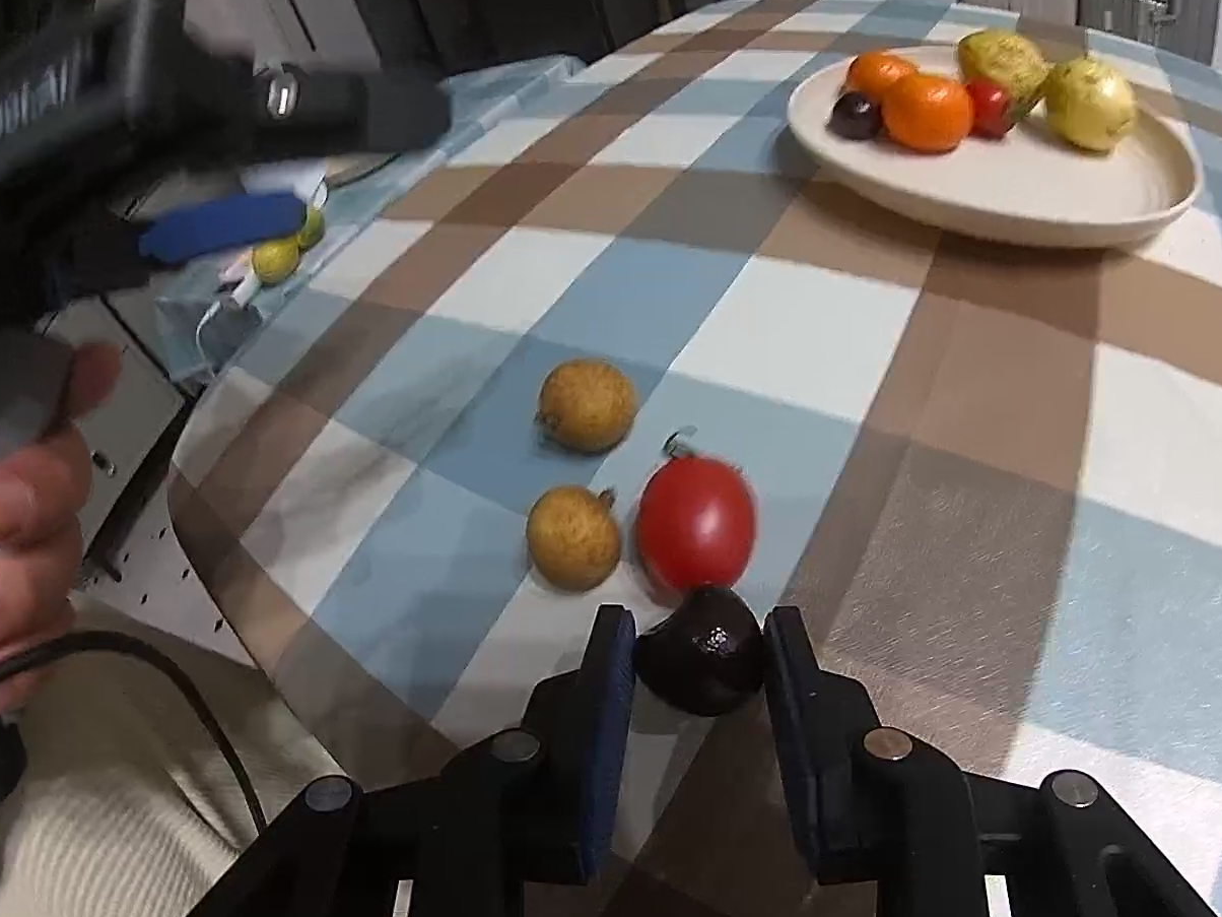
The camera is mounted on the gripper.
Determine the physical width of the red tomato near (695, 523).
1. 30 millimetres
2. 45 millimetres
1. 30 millimetres
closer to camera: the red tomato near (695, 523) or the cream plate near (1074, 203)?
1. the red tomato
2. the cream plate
1. the red tomato
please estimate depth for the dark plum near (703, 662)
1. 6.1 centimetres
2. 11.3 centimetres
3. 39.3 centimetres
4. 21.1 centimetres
2. 11.3 centimetres
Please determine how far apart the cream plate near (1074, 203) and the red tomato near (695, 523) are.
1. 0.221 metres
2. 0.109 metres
1. 0.221 metres
